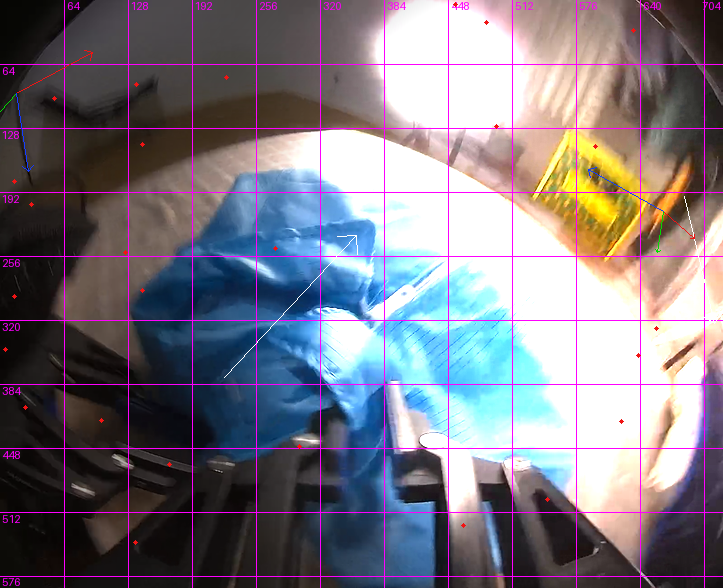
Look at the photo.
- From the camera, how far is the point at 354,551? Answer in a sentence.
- Relative to the camera, the point at 354,551 sits at a depth of 109 millimetres.
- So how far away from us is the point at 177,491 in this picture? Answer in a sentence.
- The z-distance from the camera to the point at 177,491 is 51 millimetres.
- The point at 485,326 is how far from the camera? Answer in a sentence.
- The distance between the lens and the point at 485,326 is 209 millimetres.
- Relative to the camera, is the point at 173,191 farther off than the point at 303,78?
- no
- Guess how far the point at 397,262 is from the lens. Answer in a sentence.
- From the viewpoint of this photo, the point at 397,262 is 244 millimetres away.
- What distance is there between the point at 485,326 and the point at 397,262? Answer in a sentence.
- The distance from the point at 485,326 to the point at 397,262 is 94 millimetres.
